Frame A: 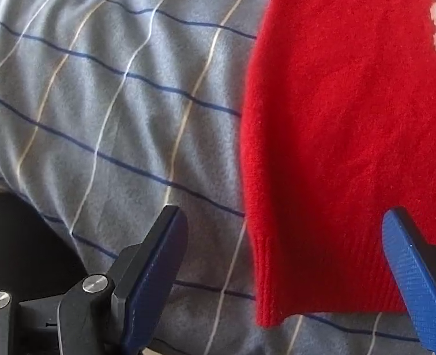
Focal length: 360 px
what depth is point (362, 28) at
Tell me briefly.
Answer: 0.193 metres, roughly.
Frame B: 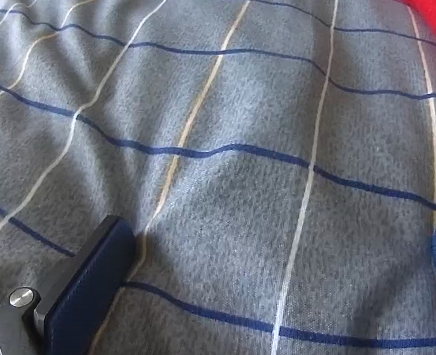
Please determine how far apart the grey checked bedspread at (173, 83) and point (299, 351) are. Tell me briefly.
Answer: Somewhere around 0.106 metres.
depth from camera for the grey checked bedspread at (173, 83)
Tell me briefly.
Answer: 0.138 metres from the camera.
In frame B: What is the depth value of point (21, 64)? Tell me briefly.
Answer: The depth is 0.149 metres.
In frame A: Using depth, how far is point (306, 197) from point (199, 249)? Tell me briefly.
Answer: My estimate is 0.062 metres.
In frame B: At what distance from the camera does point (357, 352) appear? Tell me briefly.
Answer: About 0.077 metres from the camera.
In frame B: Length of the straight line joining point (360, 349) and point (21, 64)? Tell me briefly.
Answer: Just about 0.177 metres.
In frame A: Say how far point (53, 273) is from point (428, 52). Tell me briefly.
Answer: Estimated: 0.262 metres.
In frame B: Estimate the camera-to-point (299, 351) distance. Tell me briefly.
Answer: Around 0.079 metres.
